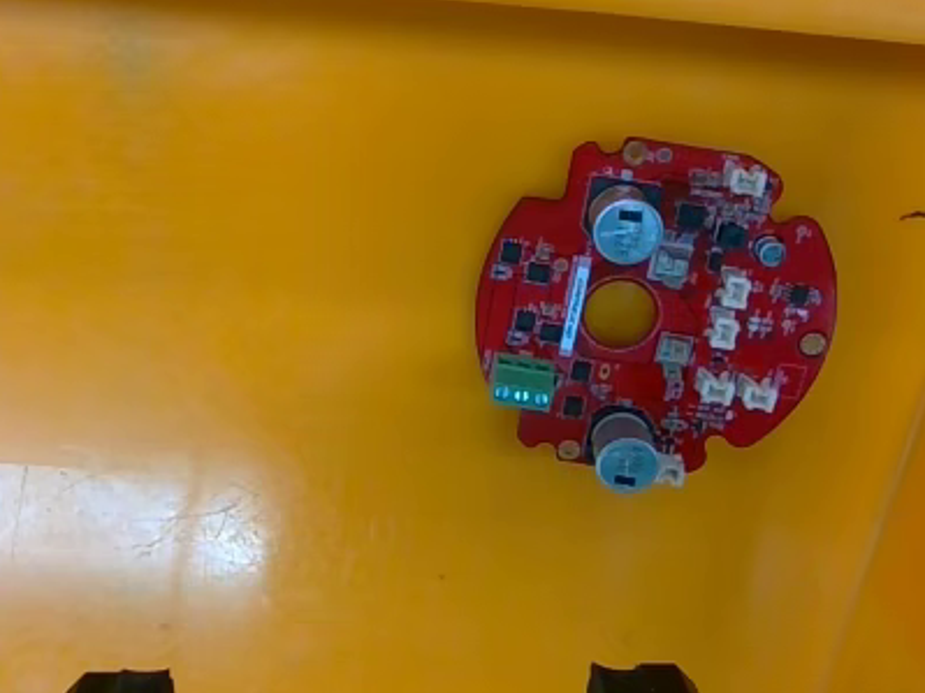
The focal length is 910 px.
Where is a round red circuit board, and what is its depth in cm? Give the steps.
Pixel: (657, 311)
Endpoints: (517, 434), (780, 193)
Span in pixels = √((780 - 517)² + (434 - 193)²) = 357 px
True span ≈ 9.2 cm
Distance from the camera = focal length × true span / span in pixels = 910 × 9.2 / 357 = 23.5 cm
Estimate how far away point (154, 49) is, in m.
0.214
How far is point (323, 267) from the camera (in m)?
0.236
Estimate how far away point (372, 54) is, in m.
0.217
